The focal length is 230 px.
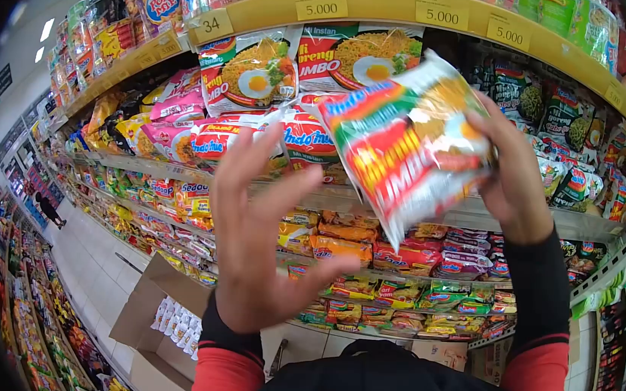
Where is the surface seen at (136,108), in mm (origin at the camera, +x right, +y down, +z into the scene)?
(-444, -214, 425)

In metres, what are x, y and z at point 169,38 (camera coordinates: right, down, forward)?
(-0.201, -0.213, 0.217)

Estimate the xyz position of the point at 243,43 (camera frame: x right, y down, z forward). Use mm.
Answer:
(-85, -181, 225)

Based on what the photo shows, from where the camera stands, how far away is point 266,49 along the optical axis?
0.728 ft

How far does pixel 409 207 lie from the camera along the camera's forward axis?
0.463 ft

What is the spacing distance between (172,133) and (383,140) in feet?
1.075

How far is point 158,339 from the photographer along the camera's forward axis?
2.462 ft

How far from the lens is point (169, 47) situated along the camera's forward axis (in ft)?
0.771

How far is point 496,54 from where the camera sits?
9.71 inches

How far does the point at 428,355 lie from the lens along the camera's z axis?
2.780 ft

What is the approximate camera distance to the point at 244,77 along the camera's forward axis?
246 millimetres

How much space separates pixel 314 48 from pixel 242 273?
0.238 metres

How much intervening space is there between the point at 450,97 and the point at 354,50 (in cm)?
11.8

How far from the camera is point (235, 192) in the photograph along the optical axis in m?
0.122

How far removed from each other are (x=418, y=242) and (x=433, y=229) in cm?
4.1

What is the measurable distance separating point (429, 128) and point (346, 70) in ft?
0.437

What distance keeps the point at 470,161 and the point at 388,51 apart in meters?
0.147

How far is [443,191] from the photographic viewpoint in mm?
142
